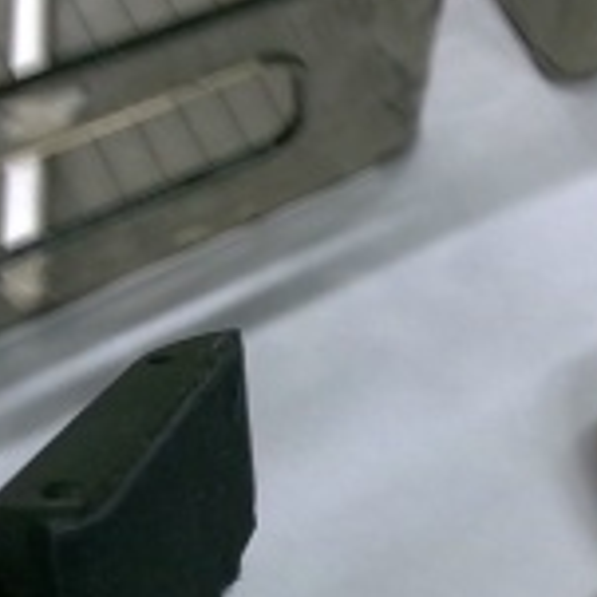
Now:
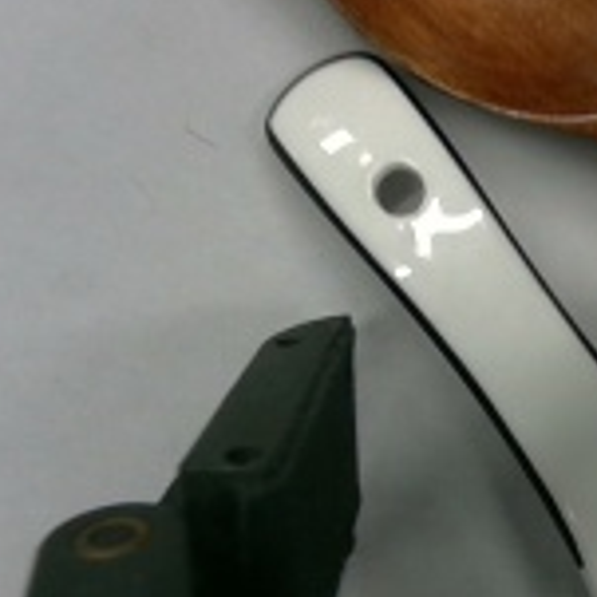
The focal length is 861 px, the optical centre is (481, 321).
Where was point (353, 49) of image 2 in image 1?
out of view
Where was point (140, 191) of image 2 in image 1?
out of view
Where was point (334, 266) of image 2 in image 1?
out of view
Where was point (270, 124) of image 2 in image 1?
out of view
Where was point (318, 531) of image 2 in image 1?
on the gripper
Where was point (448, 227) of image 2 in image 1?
out of view
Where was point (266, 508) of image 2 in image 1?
on the gripper
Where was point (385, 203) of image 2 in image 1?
out of view
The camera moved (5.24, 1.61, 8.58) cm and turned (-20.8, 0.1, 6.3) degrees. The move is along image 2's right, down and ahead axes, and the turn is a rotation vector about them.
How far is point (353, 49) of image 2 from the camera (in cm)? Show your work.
In image 1: out of view, so can't triangulate
Estimated depth: about 11.0 cm
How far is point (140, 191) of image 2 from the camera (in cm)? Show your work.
In image 1: out of view, so can't triangulate
Estimated depth: about 10.6 cm
